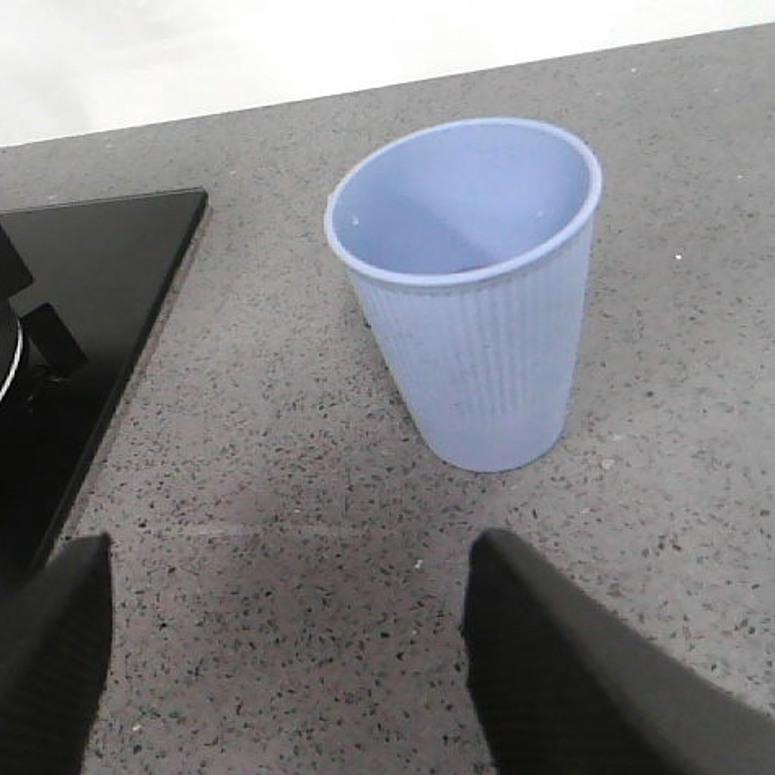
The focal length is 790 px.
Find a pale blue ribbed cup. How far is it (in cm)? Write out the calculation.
Location: (461, 227)
Edges: (427, 443), (475, 119)
Span in pixels = sqrt((475 - 427)^2 + (443 - 119)^2) = 328 px
Real span: about 11.7 cm
Depth = focal length * real span / span in pixels = 790 * 11.7 / 328 = 28.2 cm
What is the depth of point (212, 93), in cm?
56.1
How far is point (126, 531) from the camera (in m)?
0.332
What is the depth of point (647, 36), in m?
0.491
